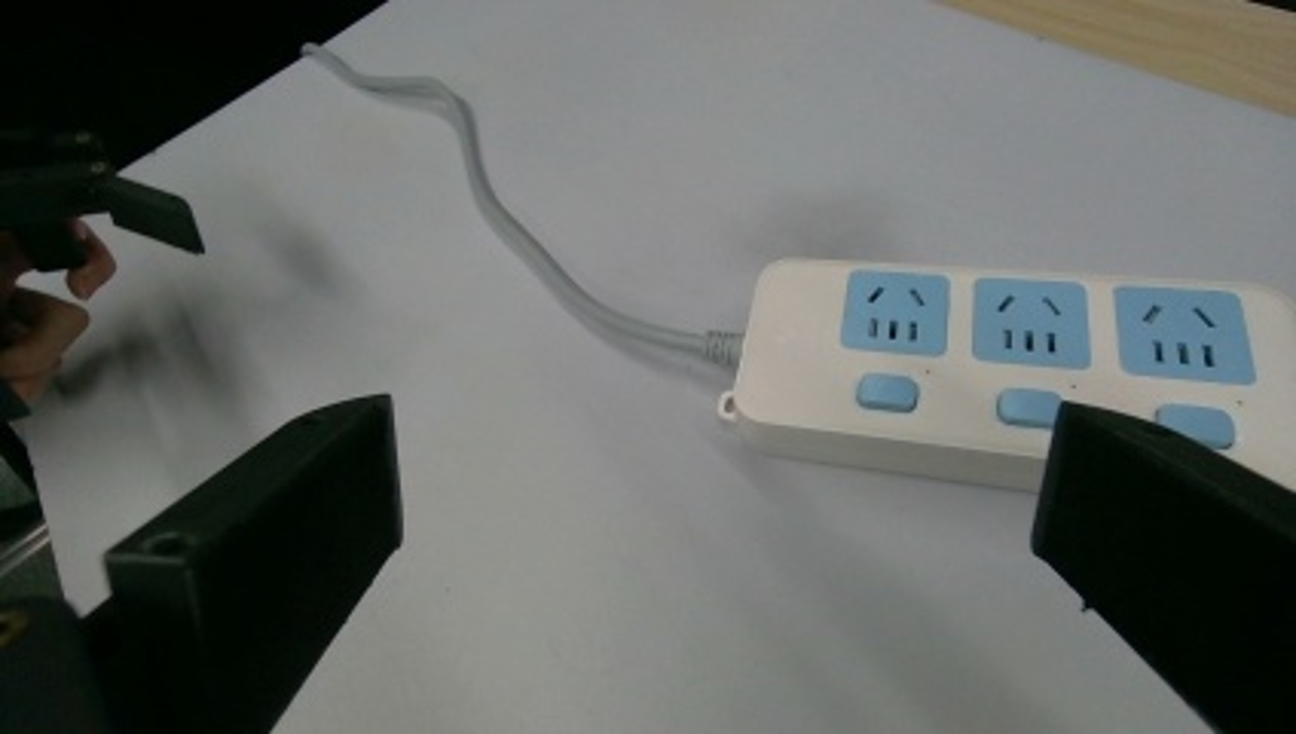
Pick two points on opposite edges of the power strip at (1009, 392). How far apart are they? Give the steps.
Actual size ≈ 7.1 cm
Endpoints: (1004, 484), (1017, 273)
Apparent size = √((1017 − 1004)² + (484 − 273)²) = 211 px
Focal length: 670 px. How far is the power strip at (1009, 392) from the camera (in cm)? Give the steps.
Depth = focal length × actual size ÷ apparent size = 670 × 7.1 ÷ 211 = 22.5 cm
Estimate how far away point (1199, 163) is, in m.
0.265
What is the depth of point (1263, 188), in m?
0.253
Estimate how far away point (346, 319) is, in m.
0.333
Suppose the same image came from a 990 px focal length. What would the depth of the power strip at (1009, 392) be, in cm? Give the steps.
Depth = focal length × actual size ÷ apparent size = 990 × 7.1 ÷ 211 = 33.3 cm
